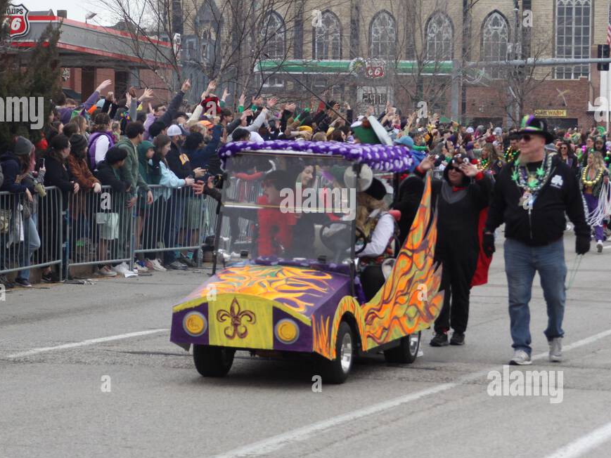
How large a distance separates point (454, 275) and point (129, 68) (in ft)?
89.7

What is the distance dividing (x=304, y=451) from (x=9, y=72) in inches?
471

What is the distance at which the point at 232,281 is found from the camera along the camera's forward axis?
10.1 metres

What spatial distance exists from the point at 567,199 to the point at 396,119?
999cm

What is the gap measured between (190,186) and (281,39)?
14261 millimetres

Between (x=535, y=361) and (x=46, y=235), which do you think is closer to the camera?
(x=535, y=361)

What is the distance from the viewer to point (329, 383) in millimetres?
10244

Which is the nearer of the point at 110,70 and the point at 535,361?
the point at 535,361

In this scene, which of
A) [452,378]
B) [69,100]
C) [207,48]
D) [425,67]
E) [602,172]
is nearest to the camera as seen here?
[452,378]

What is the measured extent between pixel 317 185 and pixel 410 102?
48811mm

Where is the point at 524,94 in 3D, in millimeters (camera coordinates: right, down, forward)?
(11659, -7156, 71427)

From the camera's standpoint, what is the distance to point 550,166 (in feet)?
36.7

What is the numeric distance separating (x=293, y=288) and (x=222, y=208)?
46.5 inches

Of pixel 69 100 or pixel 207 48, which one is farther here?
pixel 207 48

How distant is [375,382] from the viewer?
34.3ft

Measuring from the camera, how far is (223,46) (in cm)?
3126

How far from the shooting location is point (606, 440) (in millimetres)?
8135

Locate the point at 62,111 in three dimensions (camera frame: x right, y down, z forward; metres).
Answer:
(-3.52, -1.70, 19.51)

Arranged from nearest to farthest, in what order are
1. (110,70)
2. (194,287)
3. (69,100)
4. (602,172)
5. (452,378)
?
(452,378)
(194,287)
(69,100)
(602,172)
(110,70)

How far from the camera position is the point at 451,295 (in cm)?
1280

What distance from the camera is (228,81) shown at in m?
31.0

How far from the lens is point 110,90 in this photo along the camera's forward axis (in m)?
23.2

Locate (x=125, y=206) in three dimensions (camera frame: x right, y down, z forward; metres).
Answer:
(-2.50, -0.32, 18.70)
